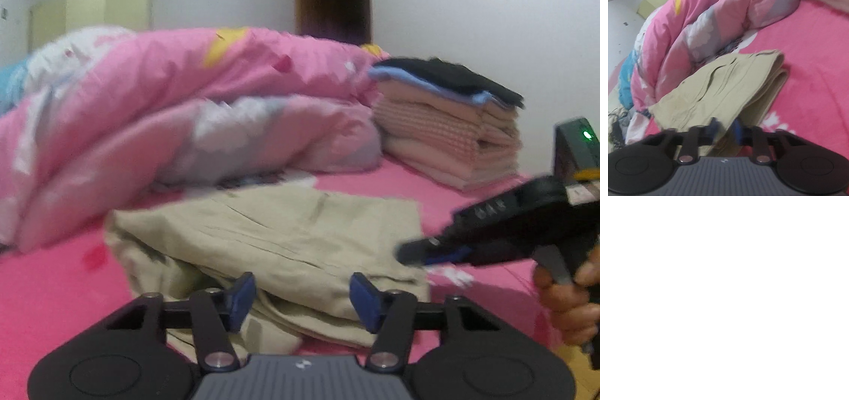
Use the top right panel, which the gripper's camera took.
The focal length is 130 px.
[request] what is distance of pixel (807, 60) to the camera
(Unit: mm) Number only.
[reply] 180
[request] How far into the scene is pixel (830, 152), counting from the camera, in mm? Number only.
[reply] 55
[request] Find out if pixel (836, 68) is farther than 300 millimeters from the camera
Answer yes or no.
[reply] No
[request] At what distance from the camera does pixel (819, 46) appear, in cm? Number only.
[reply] 17.5
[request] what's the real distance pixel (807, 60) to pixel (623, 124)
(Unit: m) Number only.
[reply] 1.131
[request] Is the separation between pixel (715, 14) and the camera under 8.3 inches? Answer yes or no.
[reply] No
